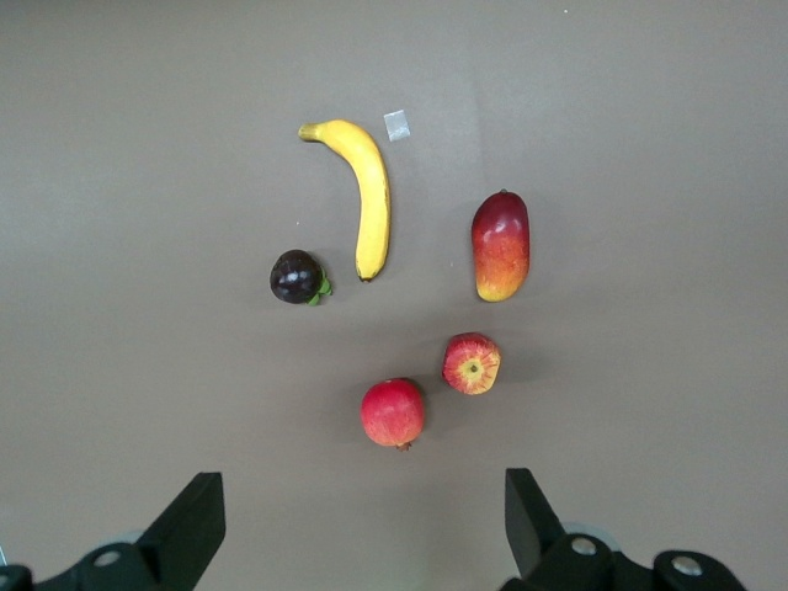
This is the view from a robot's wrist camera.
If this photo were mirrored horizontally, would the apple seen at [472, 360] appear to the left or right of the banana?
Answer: left
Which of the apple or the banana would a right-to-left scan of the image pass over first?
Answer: the apple
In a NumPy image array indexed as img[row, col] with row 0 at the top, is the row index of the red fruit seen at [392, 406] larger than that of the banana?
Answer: yes
